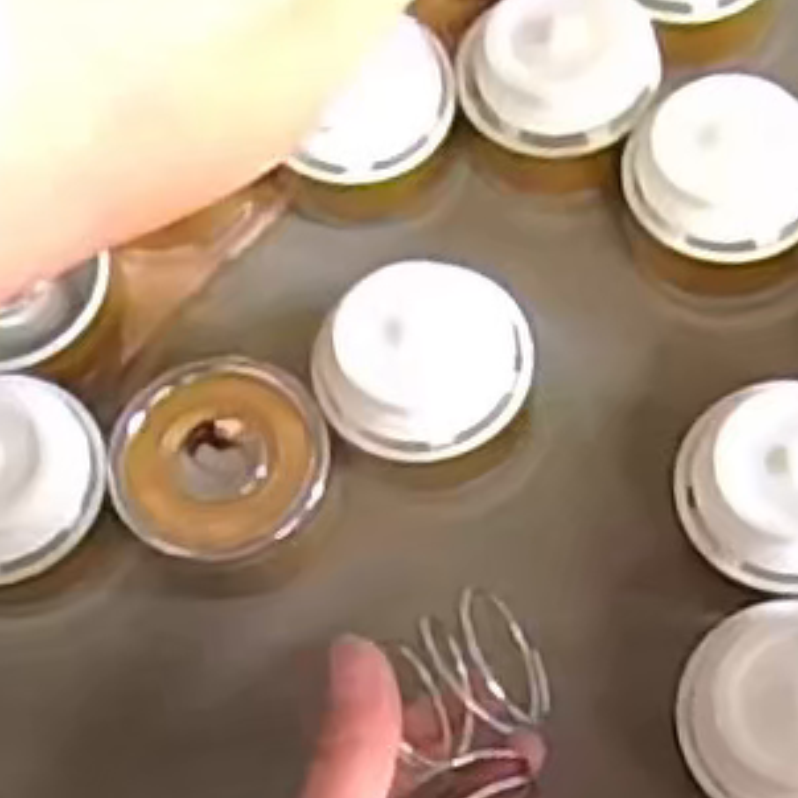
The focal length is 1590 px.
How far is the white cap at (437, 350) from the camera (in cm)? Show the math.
Opposite edges: (309, 361), (536, 361)
Real size ≈ 7.0 cm
Apparent size = 536 - 309 = 227 px
Depth = focal length × real size / apparent size = 1590 × 7.0 / 227 = 49.0 cm
